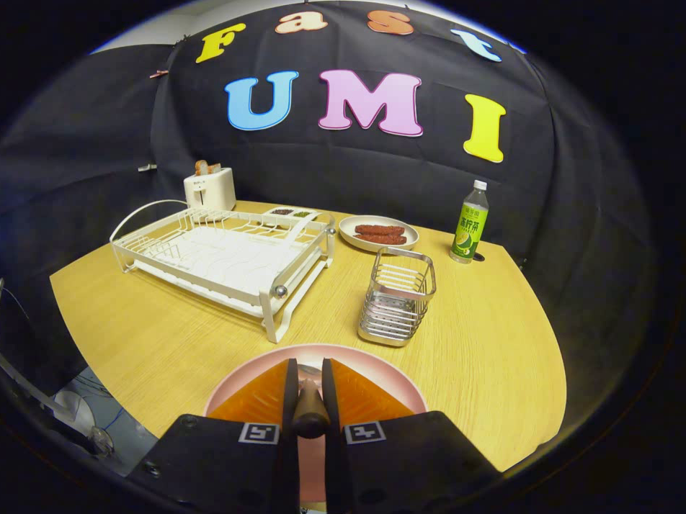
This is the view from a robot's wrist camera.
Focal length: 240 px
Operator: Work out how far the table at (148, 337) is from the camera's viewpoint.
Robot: 22.7 cm from the camera.
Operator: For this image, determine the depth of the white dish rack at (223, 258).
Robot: I'd say 41.6 cm.
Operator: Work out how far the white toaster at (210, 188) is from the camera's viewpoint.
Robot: About 55.3 cm from the camera.
